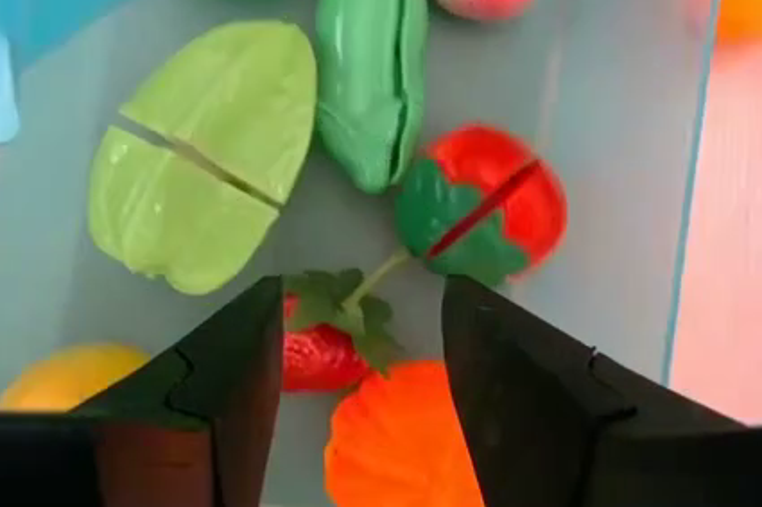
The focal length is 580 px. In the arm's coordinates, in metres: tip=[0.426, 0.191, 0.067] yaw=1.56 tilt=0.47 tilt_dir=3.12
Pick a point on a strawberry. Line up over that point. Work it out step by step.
Strawberry: pixel (327, 348)
Where the gripper would land: (350, 293)
Error right in the image: about -0.006 m
Error up in the image: about -0.014 m
Image right, in the arm's axes = (cos(yaw), sin(yaw)) = (cos(1.56), sin(1.56)) = (0.011, 1.000)
Image up, in the arm's axes = (-sin(yaw), cos(yaw)) = (-1.000, 0.011)
Move = error right * image right + error up * image up = -0.006 * (0.011, 1.000) + (-0.014) * (-1.000, 0.011) = (0.014, -0.006) m
Target = tip + move = (0.426, 0.191) + (0.014, -0.006) = (0.440, 0.185) m
Distance to move = sqrt(0.014^2 + (-0.006)^2) = 0.015 m
Lined up before moving (within 0.02 m)? 0.015 < 0.02, so yes
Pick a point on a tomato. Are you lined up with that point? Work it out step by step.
Tomato: pixel (484, 208)
Where the gripper would land: (350, 293)
Error right in the image: about 0.033 m
Error up in the image: about 0.021 m
Image right, in the arm's axes = (cos(yaw), sin(yaw)) = (cos(1.56), sin(1.56)) = (0.011, 1.000)
Image up, in the arm's axes = (-sin(yaw), cos(yaw)) = (-1.000, 0.011)
Move = error right * image right + error up * image up = 0.033 * (0.011, 1.000) + 0.021 * (-1.000, 0.011) = (-0.021, 0.033) m
Target = tip + move = (0.426, 0.191) + (-0.021, 0.033) = (0.405, 0.224) m
Distance to move = sqrt((-0.021)^2 + 0.033^2) = 0.039 m
Lined up (within 0.02 m)? 0.039 >= 0.02, so no
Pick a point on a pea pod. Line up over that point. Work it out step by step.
Pea pod: pixel (370, 38)
Where the gripper would land: (350, 293)
Error right in the image: about 0.006 m
Error up in the image: about 0.069 m
Image right, in the arm's axes = (cos(yaw), sin(yaw)) = (cos(1.56), sin(1.56)) = (0.011, 1.000)
Image up, in the arm's axes = (-sin(yaw), cos(yaw)) = (-1.000, 0.011)
Move = error right * image right + error up * image up = 0.006 * (0.011, 1.000) + 0.069 * (-1.000, 0.011) = (-0.069, 0.007) m
Target = tip + move = (0.426, 0.191) + (-0.069, 0.007) = (0.357, 0.198) m
Distance to move = sqrt((-0.069)^2 + 0.007^2) = 0.069 m
Lined up before moving (within 0.02 m)? 0.069 >= 0.02, so no
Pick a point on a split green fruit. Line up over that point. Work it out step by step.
Split green fruit: pixel (205, 153)
Where the gripper would land: (350, 293)
Error right in the image: about -0.035 m
Error up in the image: about 0.034 m
Image right, in the arm's axes = (cos(yaw), sin(yaw)) = (cos(1.56), sin(1.56)) = (0.011, 1.000)
Image up, in the arm's axes = (-sin(yaw), cos(yaw)) = (-1.000, 0.011)
Move = error right * image right + error up * image up = -0.035 * (0.011, 1.000) + 0.034 * (-1.000, 0.011) = (-0.034, -0.035) m
Target = tip + move = (0.426, 0.191) + (-0.034, -0.035) = (0.392, 0.156) m
Distance to move = sqrt((-0.034)^2 + (-0.035)^2) = 0.049 m
Lined up before moving (within 0.02 m)? 0.049 >= 0.02, so no
